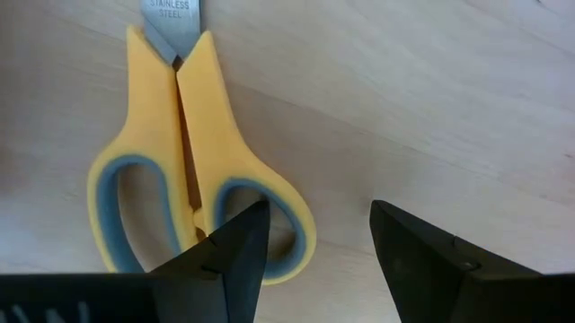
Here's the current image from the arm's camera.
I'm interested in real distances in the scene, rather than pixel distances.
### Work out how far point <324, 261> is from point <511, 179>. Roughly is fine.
8 centimetres

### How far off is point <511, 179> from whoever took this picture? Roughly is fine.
11 centimetres

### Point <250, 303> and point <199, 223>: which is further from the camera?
Point <199, 223>

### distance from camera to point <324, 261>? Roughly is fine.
12 centimetres

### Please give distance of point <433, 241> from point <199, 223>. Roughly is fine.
8 centimetres

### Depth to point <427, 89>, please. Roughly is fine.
10 centimetres

